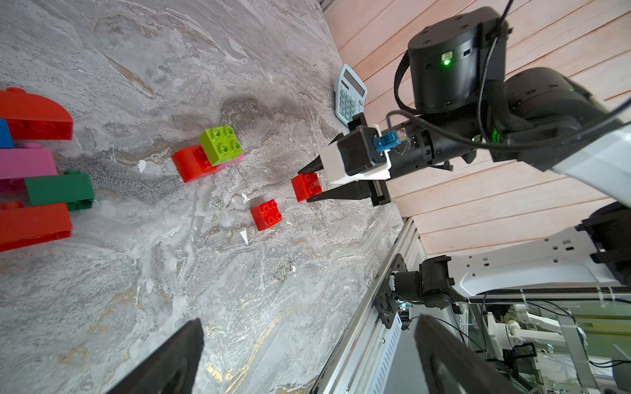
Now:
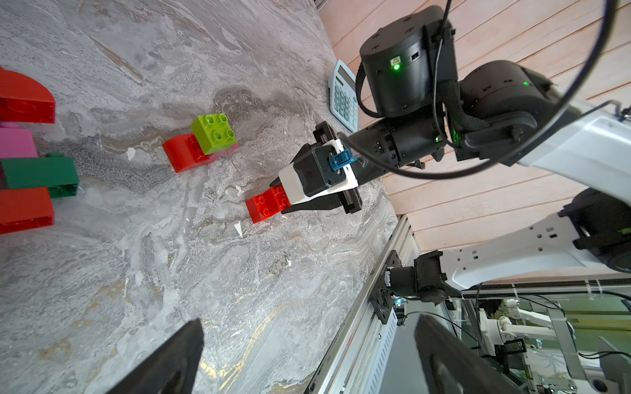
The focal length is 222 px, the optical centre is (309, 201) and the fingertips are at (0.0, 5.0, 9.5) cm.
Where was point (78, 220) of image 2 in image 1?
[93, 232]
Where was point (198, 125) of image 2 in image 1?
[206, 138]
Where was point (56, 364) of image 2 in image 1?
[74, 368]
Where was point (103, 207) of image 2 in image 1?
[116, 218]
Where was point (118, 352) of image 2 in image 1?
[131, 356]
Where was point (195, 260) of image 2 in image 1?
[202, 267]
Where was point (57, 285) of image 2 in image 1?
[74, 293]
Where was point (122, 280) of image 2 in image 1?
[134, 288]
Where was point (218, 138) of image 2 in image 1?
[224, 150]
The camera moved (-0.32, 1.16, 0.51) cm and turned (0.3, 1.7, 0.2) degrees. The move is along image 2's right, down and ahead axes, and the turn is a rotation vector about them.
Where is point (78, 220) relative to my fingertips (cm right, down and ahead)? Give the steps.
In image 1: (93, 232)
Lens distortion: small, but non-square pixels can throw off triangulation
Estimated depth ≈ 17.6 cm
Right of the camera ≈ -18.5 cm
Down from the camera ≈ 1.4 cm
From the fingertips = (right, down, depth) - fingertips = (-18.5, 1.4, 17.6) - (0.0, 5.0, 9.5) = (-18.5, -3.6, 8.1) cm
Between the fingers? no
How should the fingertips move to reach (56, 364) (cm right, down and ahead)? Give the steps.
In image 1: (74, 368)
Lens distortion: small
Corrected for the turn = (74, 368) rotated by (-0.3, -1.7, -0.2) degrees = (59, 376)
Parallax in y = 376 - 364 = 12 px
Pixels from centre = 376 - 201 = 175 px
Depth = (focal length × move down - pixels from centre × move ahead) / parallax = (222 × 1.16 - 175 × 0.51) / 12 = (257.52 - 89.25) / 12 = 168.27 / 12 = 14.0 cm
Right of the camera ≈ -16.1 cm
Down from the camera ≈ 9.7 cm
From the fingertips = (right, down, depth) - fingertips = (-16.1, 9.7, 14.0) - (0.0, 5.0, 9.5) = (-16.1, 4.7, 4.5) cm
Between the fingers? no
